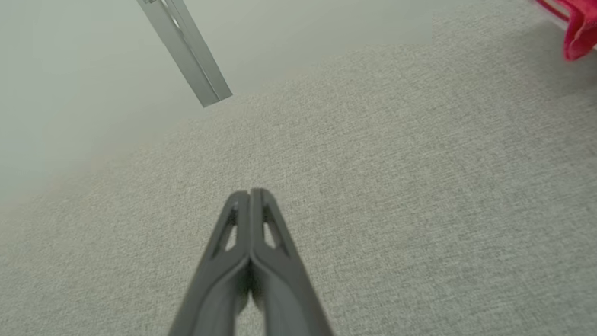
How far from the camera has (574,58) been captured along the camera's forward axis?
224mm

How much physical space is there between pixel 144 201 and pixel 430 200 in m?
0.233

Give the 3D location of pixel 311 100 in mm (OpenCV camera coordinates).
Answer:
(11, -61, 347)

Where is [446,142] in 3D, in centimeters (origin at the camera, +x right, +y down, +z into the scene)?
(8.9, -1.6, 24.6)

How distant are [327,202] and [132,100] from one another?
0.655 meters

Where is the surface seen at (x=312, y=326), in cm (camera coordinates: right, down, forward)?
(0.2, 2.7, 6.6)

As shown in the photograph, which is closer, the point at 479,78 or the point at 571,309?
the point at 571,309

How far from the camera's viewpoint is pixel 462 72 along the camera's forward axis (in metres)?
0.296

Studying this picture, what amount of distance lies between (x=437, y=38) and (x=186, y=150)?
251 mm

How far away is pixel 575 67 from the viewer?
258mm

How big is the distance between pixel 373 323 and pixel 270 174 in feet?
0.440

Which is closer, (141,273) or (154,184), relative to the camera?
(141,273)

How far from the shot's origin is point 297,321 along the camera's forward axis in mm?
66

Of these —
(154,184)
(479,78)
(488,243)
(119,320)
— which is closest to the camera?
(488,243)

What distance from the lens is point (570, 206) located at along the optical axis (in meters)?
0.192

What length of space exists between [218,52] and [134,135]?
277 millimetres

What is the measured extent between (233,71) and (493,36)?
0.512 metres

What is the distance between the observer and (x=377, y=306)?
0.186m

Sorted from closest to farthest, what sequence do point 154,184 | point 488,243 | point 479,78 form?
point 488,243 → point 479,78 → point 154,184

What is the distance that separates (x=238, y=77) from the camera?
0.747m

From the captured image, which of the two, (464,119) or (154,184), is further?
(154,184)

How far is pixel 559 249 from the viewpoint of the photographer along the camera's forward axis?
0.179 m

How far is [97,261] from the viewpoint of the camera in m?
0.282
